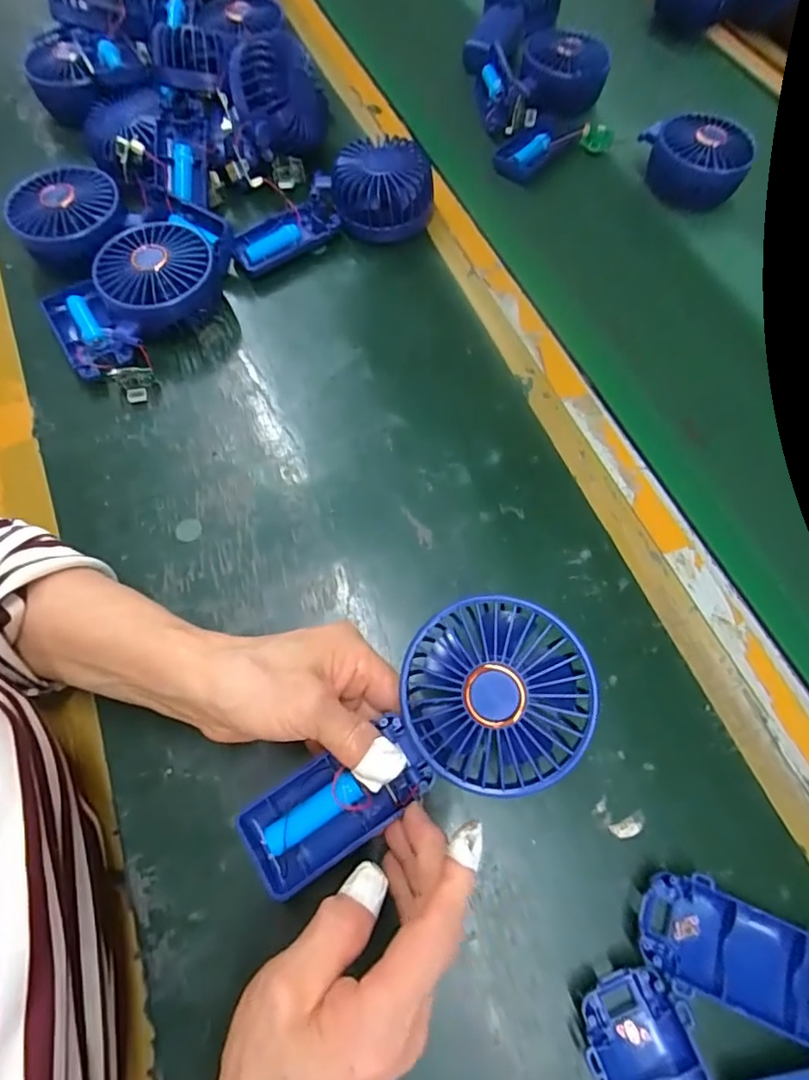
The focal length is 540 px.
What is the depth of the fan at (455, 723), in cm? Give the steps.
Edge pixels: (237, 823), (594, 670)
Real span: about 18.4 cm
Apparent span = sqrt((594 - 237)^2 + (823 - 670)^2) = 388 px
Depth = focal length * real span / apparent span = 540 * 18.4 / 388 = 25.6 cm
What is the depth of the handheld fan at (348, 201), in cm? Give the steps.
Edge pixels: (235, 239), (433, 188)
Real span: about 17.0 cm
Apparent span = sqrt((433 - 235)^2 + (239 - 188)^2) = 204 px
Depth = focal length * real span / apparent span = 540 * 17.0 / 204 = 45.0 cm
